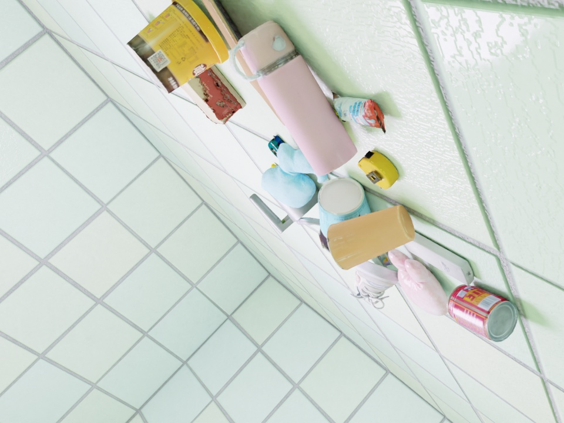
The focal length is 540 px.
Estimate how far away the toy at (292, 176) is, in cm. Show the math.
Edge pixels: (288, 143), (288, 207)
Actual span parallel to the image plane ≈ 12.0 cm
Apparent span = 207 − 143 = 64 px
Distance from the camera = focal length × actual span / apparent span = 540 × 12.0 / 64 = 101.2 cm
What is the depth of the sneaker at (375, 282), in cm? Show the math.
Edge pixels: (356, 266), (392, 286)
Actual span parallel to the image plane ≈ 8.9 cm
Apparent span = √((392 − 356)² + (286 − 266)²) = 41 px
Distance from the camera = focal length × actual span / apparent span = 540 × 8.9 / 41 = 117.2 cm
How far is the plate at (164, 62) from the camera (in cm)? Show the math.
Edge pixels: (141, 31), (184, 83)
Actual span parallel to the image plane ≈ 14.0 cm
Apparent span = √((184 − 141)² + (83 − 31)²) = 67 px
Distance from the camera = focal length × actual span / apparent span = 540 × 14.0 / 67 = 112.8 cm
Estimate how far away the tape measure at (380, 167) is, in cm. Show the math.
Edge pixels: (364, 155), (393, 184)
Actual span parallel to the image plane ≈ 5.8 cm
Apparent span = √((393 − 364)² + (184 − 155)²) = 41 px
Distance from the camera = focal length × actual span / apparent span = 540 × 5.8 / 41 = 76.4 cm
